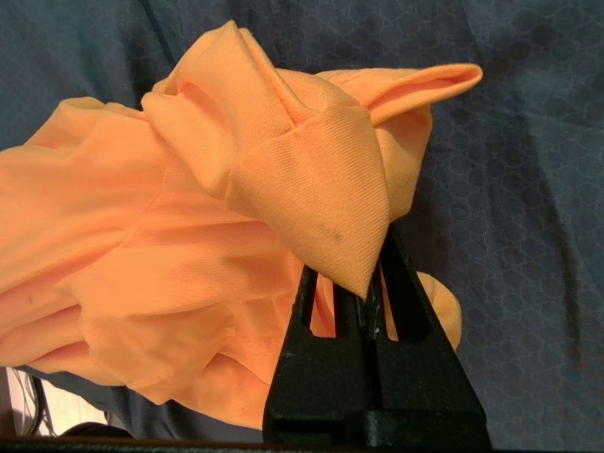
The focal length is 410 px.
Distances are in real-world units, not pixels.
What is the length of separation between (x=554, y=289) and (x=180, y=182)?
0.17 metres

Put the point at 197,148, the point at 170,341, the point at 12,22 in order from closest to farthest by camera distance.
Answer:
the point at 197,148 → the point at 170,341 → the point at 12,22

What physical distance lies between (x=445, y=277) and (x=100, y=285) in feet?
0.52

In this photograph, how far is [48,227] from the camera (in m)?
0.19

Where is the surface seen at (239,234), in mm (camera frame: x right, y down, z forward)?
(-23, 3, 149)

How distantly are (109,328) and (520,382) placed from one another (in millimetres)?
189

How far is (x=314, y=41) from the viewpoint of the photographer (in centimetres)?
20.1

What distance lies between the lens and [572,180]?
16.6cm

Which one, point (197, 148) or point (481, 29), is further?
point (481, 29)

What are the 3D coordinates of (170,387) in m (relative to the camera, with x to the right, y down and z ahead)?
(-0.055, 0.068, 0.171)

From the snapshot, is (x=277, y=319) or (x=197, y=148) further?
(x=277, y=319)

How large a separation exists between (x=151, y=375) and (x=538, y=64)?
0.20m

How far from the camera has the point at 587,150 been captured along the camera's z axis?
0.16 meters

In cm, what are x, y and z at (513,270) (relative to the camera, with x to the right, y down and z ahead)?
(9.9, 2.1, 18.6)

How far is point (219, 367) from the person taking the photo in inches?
7.17

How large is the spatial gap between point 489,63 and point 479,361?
0.470ft

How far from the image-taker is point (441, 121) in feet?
0.61

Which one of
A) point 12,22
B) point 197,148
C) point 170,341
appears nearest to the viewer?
point 197,148

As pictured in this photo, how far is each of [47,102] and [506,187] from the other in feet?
0.97

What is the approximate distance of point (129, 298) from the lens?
15.5 centimetres

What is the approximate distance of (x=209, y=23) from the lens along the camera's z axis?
22.4cm

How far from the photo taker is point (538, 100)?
6.55 inches
